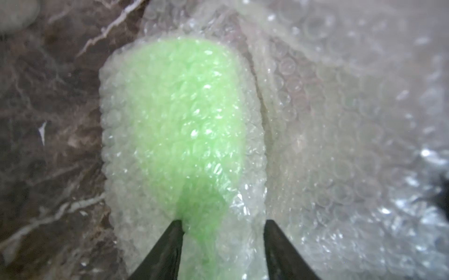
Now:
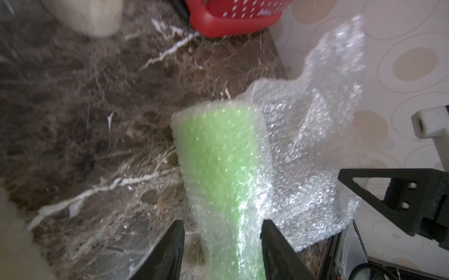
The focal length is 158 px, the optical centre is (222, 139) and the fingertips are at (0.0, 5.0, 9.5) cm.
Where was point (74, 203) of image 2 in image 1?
[9, 246]
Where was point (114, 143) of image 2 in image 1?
[52, 160]
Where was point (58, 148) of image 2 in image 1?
out of view
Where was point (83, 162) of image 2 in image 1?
[14, 192]
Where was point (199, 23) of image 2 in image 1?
out of view
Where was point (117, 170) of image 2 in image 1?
[61, 194]
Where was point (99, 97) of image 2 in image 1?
[23, 107]
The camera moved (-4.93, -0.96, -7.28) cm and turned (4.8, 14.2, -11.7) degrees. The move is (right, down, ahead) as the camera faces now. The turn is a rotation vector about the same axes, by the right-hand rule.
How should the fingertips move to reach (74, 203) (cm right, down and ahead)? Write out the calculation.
In image 1: (9, 246)
Lens distortion: small
Without the rotation = (9, 246) rotated by (-4.8, -14.2, 11.7) degrees = (-233, 258)
Disparity in x = -233 - 74 = -307 px
Pixels from centre = -233 - 222 = -455 px
Depth = (focal length * move right - pixels from centre * move ahead) / disparity = (158 * (-4.93) - (-455) * (-7.28)) / (-307) = (-778.94 - 3312.4) / (-307) = -4091.34 / (-307) = 13.3 cm
Right of the camera ~ -12.5 cm
Down from the camera ~ 5.1 cm
From the fingertips = (right, down, depth) - fingertips = (-12.5, 5.1, 13.3) - (0.0, 5.0, 9.5) = (-12.5, 0.1, 3.8) cm
Between the fingers? no
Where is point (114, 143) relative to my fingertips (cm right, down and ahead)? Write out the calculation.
In image 1: (52, 160)
Lens distortion: small
Without the rotation = (52, 160) rotated by (-4.8, -14.2, 11.7) degrees = (-71, 130)
Disparity in x = -71 - 114 = -185 px
Pixels from centre = -71 - 222 = -293 px
Depth = (focal length * move right - pixels from centre * move ahead) / disparity = (158 * (-4.93) - (-293) * (-7.28)) / (-185) = (-778.94 - 2133.04) / (-185) = -2911.98 / (-185) = 15.7 cm
Right of the camera = (x - centre x) * depth / focal length = (114 - 222) * 15.7 / 158 = -10.7 cm
Down from the camera = (y - centre y) * depth / focal length = (143 - 139) * 15.7 / 158 = 0.4 cm
From the fingertips = (right, down, depth) - fingertips = (-10.7, 0.4, 15.7) - (0.0, 5.0, 9.5) = (-10.7, -4.6, 6.2) cm
Between the fingers? no
